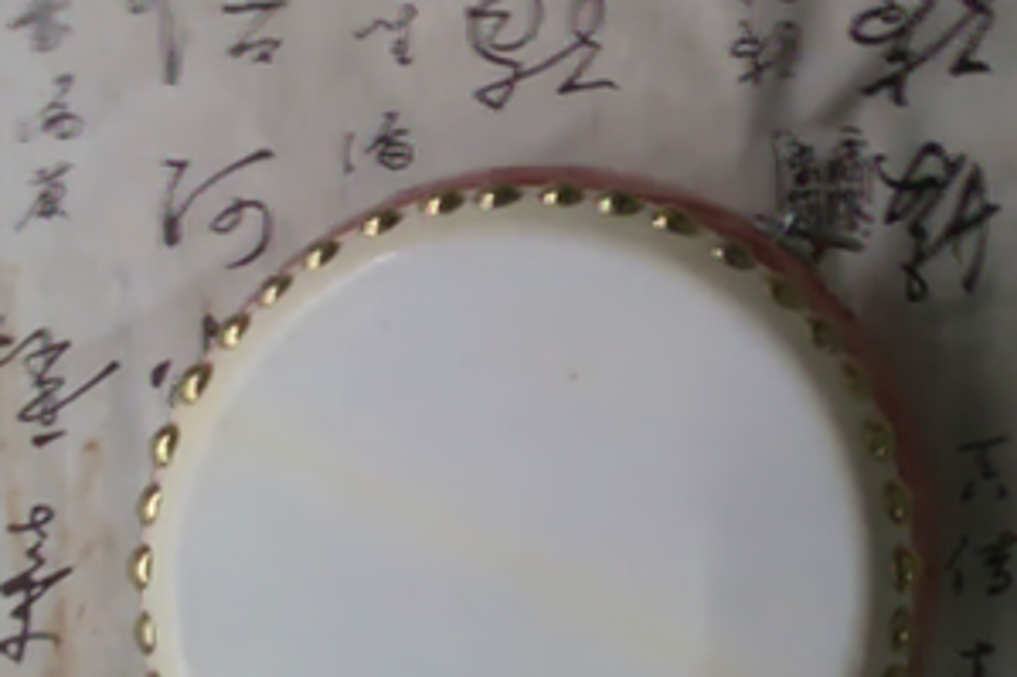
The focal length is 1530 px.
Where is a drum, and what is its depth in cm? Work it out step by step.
Location: (525, 559)
Opposite edges: (139, 513), (911, 496)
Span in the image = sqrt((911 - 139)**2 + (513 - 496)**2) = 772 px
Actual span ~ 16.1 cm
Distance from the camera = focal length * actual span / span in the image = 1530 * 16.1 / 772 = 31.9 cm
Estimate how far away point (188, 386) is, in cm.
32.3
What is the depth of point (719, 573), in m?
0.308
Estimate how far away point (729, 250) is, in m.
0.320
